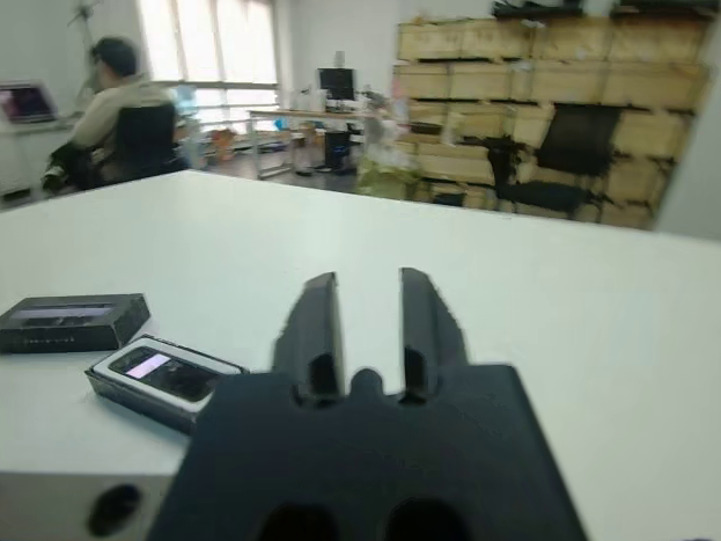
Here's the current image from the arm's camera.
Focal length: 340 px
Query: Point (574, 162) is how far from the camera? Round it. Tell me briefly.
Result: Point (574, 162) has a depth from the camera of 2.1 m.
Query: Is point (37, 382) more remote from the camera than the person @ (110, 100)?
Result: no
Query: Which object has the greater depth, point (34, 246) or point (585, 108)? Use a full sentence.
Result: In terms of distance to the camera, between point (34, 246) and point (585, 108) the larger belongs to point (585, 108).
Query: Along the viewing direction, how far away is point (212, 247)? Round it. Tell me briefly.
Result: The distance between the lens and point (212, 247) is 0.5 m.
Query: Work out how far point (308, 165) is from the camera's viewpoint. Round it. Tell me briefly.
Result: Looking through the camera, point (308, 165) is about 4.2 m away.
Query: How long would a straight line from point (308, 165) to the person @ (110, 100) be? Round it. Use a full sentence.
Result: The Euclidean distance from point (308, 165) to the person @ (110, 100) measures 2.5 m.
